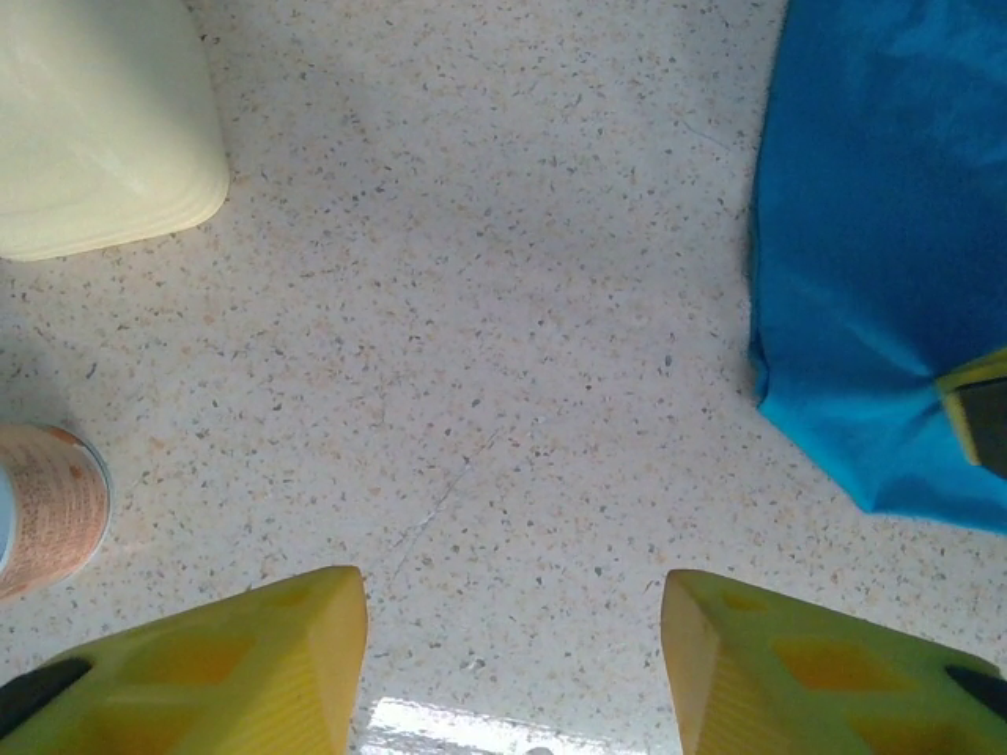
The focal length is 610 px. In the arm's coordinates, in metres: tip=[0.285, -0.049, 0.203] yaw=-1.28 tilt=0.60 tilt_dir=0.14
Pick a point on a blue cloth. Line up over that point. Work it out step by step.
Blue cloth: at (878, 211)
Where the gripper would land: (470, 502)
Error right in the picture: about 0.204 m
Error up in the picture: about 0.146 m
Picture right, in the arm's axes = (cos(yaw), sin(yaw)) = (cos(-1.28), sin(-1.28)) = (0.287, -0.958)
Picture up, in the arm's axes = (-sin(yaw), cos(yaw)) = (0.958, 0.287)
Move = error right * picture right + error up * picture up = 0.204 * (0.287, -0.958) + 0.146 * (0.958, 0.287) = (0.198, -0.154) m
Goal = tip + move = (0.285, -0.049) + (0.198, -0.154) = (0.483, -0.203) m
Length of the move = sqrt(0.198^2 + (-0.154)^2) = 0.251 m
Lined up to begin with (within 0.02 m)? 0.251 >= 0.02, so no
